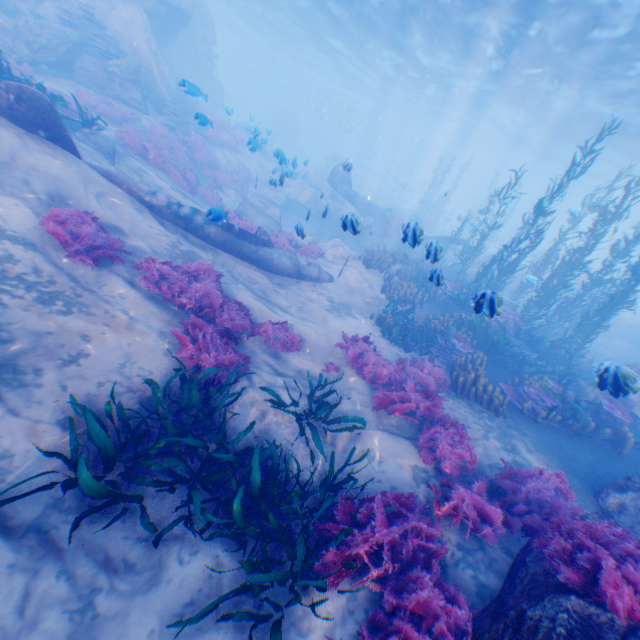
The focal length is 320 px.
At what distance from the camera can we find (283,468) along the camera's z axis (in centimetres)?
480

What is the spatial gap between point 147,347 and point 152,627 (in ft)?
13.5

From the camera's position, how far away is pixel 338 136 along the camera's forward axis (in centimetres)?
5988

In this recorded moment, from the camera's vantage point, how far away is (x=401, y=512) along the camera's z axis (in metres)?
4.74

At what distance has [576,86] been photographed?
62.4 ft

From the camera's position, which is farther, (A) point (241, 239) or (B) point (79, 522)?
(A) point (241, 239)

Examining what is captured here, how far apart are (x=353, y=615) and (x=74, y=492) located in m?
3.70

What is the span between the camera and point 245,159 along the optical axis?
24125mm

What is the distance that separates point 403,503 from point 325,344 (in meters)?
4.74

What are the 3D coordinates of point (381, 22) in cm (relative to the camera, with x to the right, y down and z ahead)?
(441, -2132, 2294)

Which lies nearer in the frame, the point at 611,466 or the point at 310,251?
the point at 611,466

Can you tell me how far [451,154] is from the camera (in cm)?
7438

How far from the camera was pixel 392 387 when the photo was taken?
7359mm

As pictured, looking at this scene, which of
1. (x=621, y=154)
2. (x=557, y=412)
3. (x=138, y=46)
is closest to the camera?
(x=557, y=412)

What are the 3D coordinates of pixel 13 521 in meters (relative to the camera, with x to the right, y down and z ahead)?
(-3.30, 2.17, 3.44)

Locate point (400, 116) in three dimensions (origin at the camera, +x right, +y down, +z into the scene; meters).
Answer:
(14.30, -36.15, 56.84)

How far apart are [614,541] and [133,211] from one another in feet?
37.2

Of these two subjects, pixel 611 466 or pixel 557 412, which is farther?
pixel 557 412

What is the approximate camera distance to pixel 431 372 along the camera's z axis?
357 inches

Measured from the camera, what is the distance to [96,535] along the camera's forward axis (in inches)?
145

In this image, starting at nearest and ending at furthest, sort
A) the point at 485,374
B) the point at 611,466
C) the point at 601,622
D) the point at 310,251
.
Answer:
the point at 601,622 → the point at 611,466 → the point at 485,374 → the point at 310,251

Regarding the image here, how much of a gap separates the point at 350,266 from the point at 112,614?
529 inches

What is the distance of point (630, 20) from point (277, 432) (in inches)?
781
